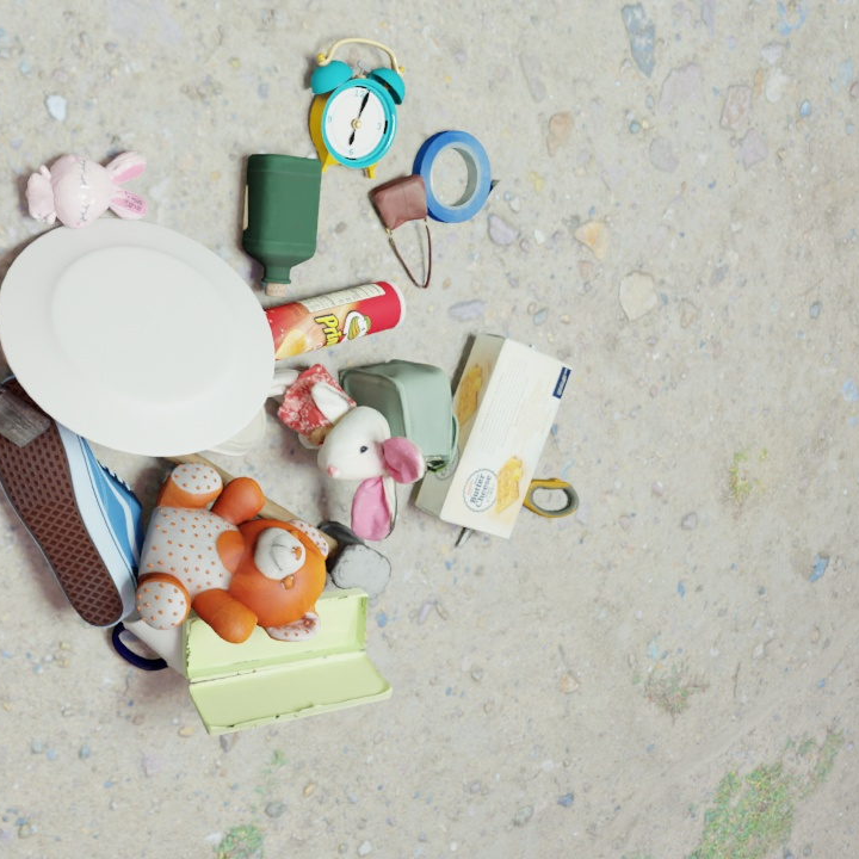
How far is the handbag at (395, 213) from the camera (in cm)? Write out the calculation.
Endpoints: (390, 179), (428, 287)
Real size ≈ 11.9 cm
Size in the image = √((428 − 390)² + (287 − 179)²) = 114 px
Focal length ≈ 1090 px
Distance from the camera = focal length × real size ÷ size in the image = 1090 × 11.9 ÷ 114 = 113.8 cm
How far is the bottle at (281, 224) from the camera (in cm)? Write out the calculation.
Endpoints: (283, 155), (274, 294)
Real size ≈ 13.2 cm
Size in the image = √((283 − 274)² + (294 − 155)²) = 139 px
Distance from the camera = focal length × real size ÷ size in the image = 1090 × 13.2 ÷ 139 = 103.5 cm
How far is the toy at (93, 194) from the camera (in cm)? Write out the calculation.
Endpoints: (27, 209), (146, 203)
Real size ≈ 10.4 cm
Size in the image = √((146 − 27)² + (209 − 203)²) = 119 px
Distance from the camera = focal length × real size ÷ size in the image = 1090 × 10.4 ÷ 119 = 95.3 cm
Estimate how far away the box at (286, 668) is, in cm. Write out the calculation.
Endpoints: (185, 676), (364, 638)
Real size ≈ 17.5 cm
Size in the image = √((364 − 185)² + (676 − 638)²) = 183 px
Distance from the camera = focal length × real size ÷ size in the image = 1090 × 17.5 ÷ 183 = 104.2 cm
